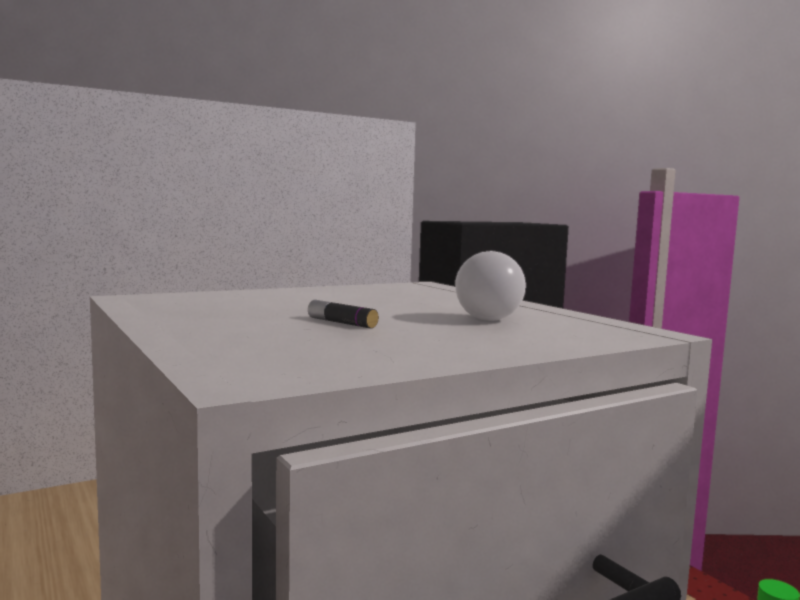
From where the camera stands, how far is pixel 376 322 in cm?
34.7

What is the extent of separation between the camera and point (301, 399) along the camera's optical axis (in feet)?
0.730

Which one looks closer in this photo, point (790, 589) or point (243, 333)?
point (243, 333)

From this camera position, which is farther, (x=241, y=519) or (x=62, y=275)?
(x=62, y=275)

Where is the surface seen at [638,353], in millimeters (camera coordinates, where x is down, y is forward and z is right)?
(25, 312, 113)

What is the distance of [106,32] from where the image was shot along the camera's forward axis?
2.278m

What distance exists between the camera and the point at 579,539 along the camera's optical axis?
290 mm

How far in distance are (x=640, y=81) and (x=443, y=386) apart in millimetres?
2390

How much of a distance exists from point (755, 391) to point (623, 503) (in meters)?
2.556

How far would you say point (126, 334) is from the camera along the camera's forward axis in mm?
310

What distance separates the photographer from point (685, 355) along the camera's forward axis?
0.332 metres

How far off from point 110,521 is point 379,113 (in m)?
2.104

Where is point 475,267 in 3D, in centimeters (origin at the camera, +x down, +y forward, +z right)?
(-1.8, 36.4, 4.2)

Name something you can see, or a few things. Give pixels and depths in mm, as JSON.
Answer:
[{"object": "battery", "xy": [343, 313], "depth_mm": 350}]

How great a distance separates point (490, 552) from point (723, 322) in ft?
7.090

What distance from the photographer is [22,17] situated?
89.16 inches

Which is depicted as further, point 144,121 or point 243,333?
point 144,121

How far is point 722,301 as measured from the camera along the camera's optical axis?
7.037 ft
